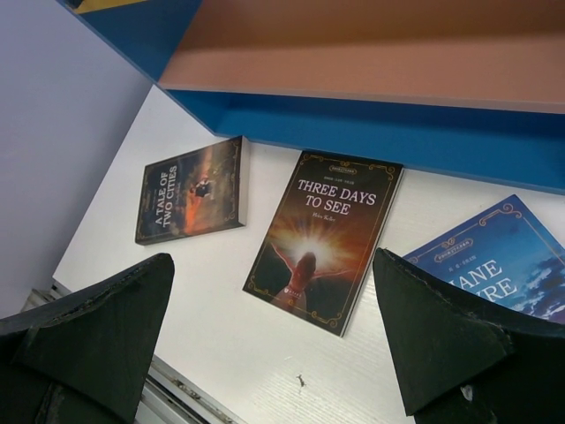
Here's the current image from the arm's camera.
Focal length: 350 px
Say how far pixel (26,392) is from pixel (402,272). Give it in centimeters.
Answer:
~10.1 centimeters
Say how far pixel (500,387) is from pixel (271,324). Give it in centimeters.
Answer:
~37.9 centimeters
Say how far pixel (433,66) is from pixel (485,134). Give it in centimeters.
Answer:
~13.7 centimeters
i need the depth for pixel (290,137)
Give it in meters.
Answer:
~0.507 meters
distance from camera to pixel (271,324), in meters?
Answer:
~0.423 meters
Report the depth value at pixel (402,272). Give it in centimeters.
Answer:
~11.3 centimeters
